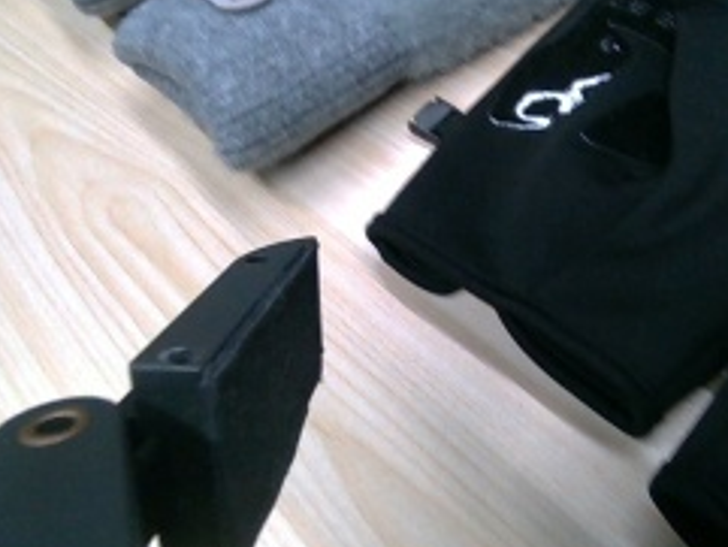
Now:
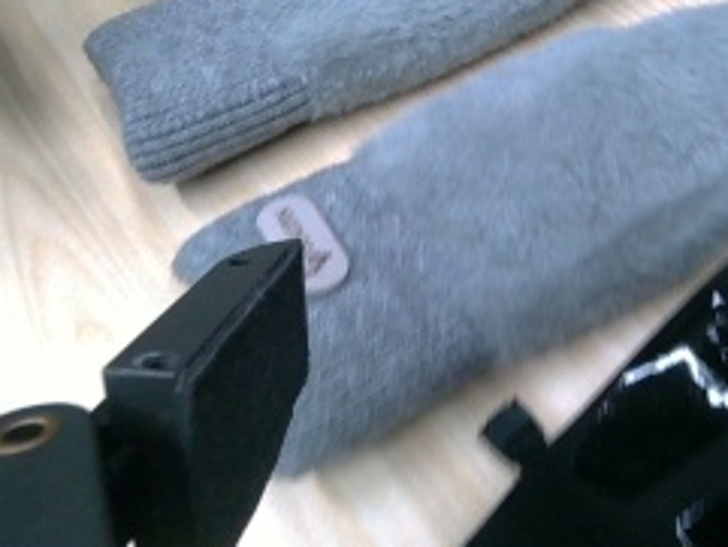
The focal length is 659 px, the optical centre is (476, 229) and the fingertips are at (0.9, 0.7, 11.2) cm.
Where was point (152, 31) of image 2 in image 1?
out of view
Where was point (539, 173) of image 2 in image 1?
out of view
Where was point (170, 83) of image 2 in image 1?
out of view
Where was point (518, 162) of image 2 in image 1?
out of view
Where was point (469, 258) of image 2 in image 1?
out of view
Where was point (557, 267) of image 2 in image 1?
out of view
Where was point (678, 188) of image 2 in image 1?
out of view
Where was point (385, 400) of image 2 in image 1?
[315, 83]
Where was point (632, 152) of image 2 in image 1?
out of view
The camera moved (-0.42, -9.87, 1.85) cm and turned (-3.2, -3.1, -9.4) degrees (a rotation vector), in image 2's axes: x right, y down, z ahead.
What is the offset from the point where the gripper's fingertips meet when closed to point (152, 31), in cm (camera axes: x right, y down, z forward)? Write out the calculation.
Match in image 1: out of view, so can't triangulate
Estimated depth ≈ 23.9 cm
Right of the camera = (x - centre x) * depth / focal length = (152 - 476) * 23.9 / 659 = -11.8 cm
Down from the camera = (y - centre y) * depth / focal length = (31 - 229) * 23.9 / 659 = -7.2 cm
From the fingertips = (right, down, depth) - fingertips = (-11.8, -7.2, 23.9) - (0.9, 0.7, 11.2) = (-12.7, -7.9, 12.7) cm
Between the fingers? no
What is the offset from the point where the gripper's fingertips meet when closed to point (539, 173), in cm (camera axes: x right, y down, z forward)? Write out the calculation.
Match in image 1: out of view, so can't triangulate
Estimated depth ≈ 18.8 cm
Right of the camera = (x - centre x) * depth / focal length = (539 - 476) * 18.8 / 659 = 1.8 cm
Down from the camera = (y - centre y) * depth / focal length = (173 - 229) * 18.8 / 659 = -1.6 cm
From the fingertips = (right, down, depth) - fingertips = (1.8, -1.6, 18.8) - (0.9, 0.7, 11.2) = (0.9, -2.3, 7.6) cm
Between the fingers? no
